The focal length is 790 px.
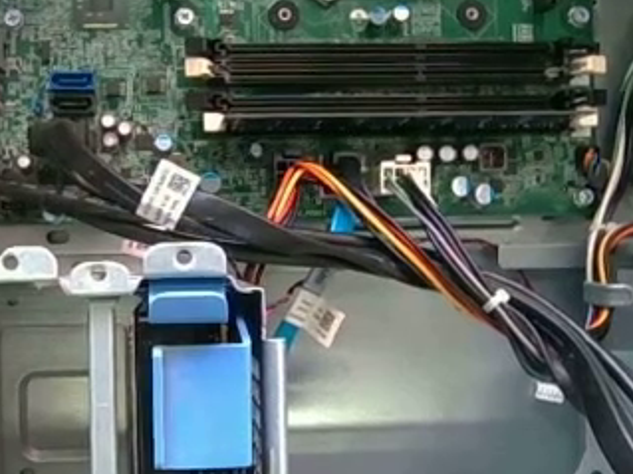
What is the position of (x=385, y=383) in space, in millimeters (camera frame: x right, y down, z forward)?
(28, 61, 331)

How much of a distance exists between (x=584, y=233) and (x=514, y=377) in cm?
6.6

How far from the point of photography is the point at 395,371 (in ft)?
1.091

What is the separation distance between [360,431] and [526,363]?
8.6 centimetres

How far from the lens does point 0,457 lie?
0.297m

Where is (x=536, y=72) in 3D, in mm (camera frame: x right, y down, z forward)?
(84, -64, 320)

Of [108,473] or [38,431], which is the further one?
[38,431]

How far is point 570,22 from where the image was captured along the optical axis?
331 millimetres

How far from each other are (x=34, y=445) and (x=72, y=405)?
0.072 feet

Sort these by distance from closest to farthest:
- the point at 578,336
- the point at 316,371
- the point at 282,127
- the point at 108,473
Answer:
the point at 108,473 < the point at 578,336 < the point at 282,127 < the point at 316,371

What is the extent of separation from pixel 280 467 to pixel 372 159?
0.156 meters

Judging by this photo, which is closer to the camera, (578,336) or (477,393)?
(578,336)

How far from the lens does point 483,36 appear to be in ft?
1.063

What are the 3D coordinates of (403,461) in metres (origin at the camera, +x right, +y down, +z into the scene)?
(0.036, 0.093, 0.332)

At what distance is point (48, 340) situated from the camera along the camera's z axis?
11.92 inches

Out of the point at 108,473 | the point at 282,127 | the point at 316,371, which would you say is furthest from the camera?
the point at 316,371

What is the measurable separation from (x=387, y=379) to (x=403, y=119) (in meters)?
0.108

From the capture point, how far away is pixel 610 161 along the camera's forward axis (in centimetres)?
33.1

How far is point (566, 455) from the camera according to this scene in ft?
1.131

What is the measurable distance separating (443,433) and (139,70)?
19.3cm

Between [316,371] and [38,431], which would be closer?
[38,431]

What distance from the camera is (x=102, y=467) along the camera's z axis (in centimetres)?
16.0

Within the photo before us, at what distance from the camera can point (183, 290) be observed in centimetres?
16.1
